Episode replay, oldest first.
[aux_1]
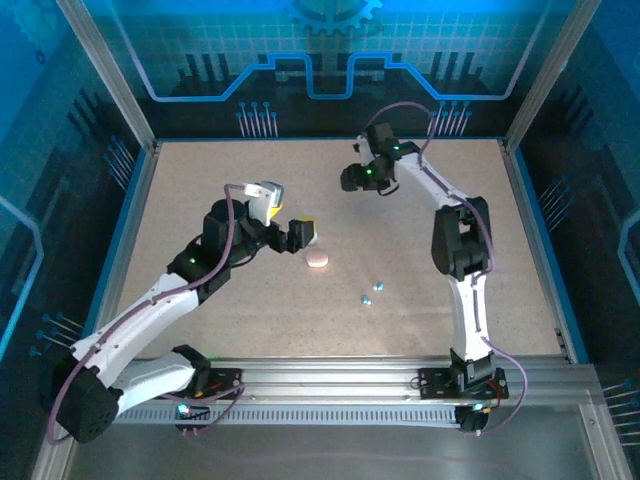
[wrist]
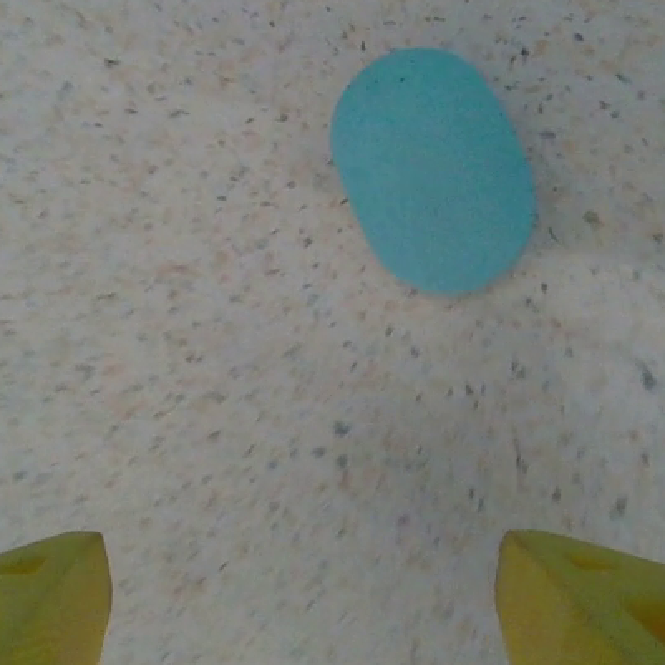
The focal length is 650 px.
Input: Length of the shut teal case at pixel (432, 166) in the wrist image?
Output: It measures roughly 5.9 cm.
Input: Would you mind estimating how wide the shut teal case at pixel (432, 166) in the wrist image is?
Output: I'd put it at 4.0 cm.
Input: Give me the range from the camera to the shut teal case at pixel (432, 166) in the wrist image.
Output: Roughly 15.0 cm.
